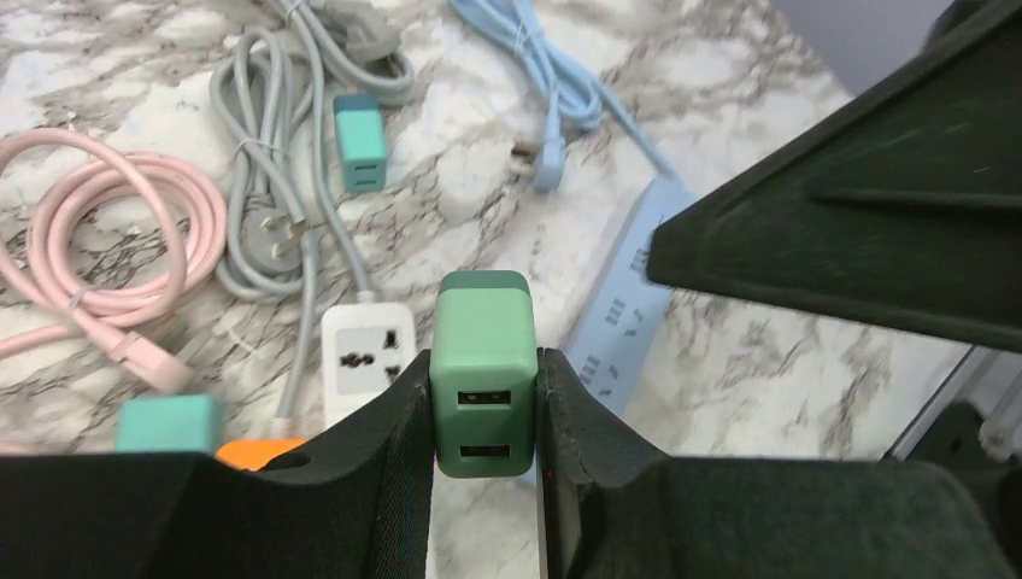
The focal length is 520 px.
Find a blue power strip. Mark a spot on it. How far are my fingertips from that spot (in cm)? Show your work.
Where the fingertips would meet: pixel (490, 361), depth ~ 14.9 cm
Blue power strip: pixel (615, 331), depth ~ 32.0 cm
Ahead = object depth - fingertip depth = 32.0 - 14.9 = 17.1 cm
Right of the fingertips ~ 6.8 cm
Down from the fingertips ~ 0.3 cm
Distance = sqrt(ahead**2 + right**2 + down**2) = sqrt(17.1**2 + 6.8**2 + 0.3**2) = 18.4 cm
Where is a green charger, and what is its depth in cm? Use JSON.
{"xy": [483, 364], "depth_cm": 12.0}
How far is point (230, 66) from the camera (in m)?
0.318
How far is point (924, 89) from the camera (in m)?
0.094
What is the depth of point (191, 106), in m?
0.325
